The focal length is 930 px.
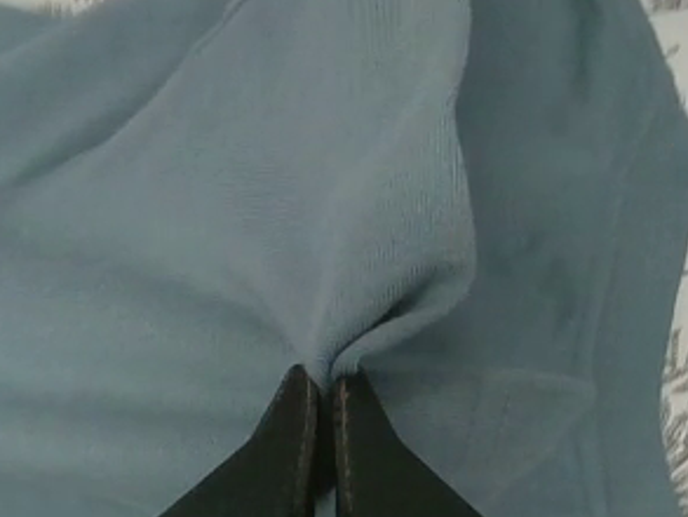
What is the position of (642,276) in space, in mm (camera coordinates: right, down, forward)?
(89, 5, 277)

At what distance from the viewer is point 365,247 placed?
173 mm

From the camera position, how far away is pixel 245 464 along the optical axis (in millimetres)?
101

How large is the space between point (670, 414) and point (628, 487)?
2.6 centimetres

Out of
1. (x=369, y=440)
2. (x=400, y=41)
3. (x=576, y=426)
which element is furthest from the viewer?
(x=576, y=426)

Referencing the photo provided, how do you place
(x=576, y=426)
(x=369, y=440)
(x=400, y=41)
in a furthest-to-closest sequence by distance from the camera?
(x=576, y=426), (x=400, y=41), (x=369, y=440)

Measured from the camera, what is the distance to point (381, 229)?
0.18 metres

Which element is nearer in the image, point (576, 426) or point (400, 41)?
point (400, 41)

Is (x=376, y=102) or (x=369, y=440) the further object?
(x=376, y=102)

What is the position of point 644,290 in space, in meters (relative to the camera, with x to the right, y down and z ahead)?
(0.090, 0.010, 0.278)

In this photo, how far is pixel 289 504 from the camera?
0.293ft

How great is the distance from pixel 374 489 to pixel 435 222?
89 millimetres

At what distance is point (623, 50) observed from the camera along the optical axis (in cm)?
27.4

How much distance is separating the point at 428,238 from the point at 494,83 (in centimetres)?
11.6

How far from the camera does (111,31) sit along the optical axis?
0.902ft

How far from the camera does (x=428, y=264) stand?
6.68 inches

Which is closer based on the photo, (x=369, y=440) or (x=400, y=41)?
(x=369, y=440)

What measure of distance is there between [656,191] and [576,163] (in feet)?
0.08

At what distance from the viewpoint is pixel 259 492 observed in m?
0.09

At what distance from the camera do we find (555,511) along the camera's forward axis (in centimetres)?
27.5

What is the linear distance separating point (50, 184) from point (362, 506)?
204 millimetres

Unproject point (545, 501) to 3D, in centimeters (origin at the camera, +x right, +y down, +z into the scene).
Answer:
(6.0, 7.2, 27.4)

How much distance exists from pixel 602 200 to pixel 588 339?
0.136 ft
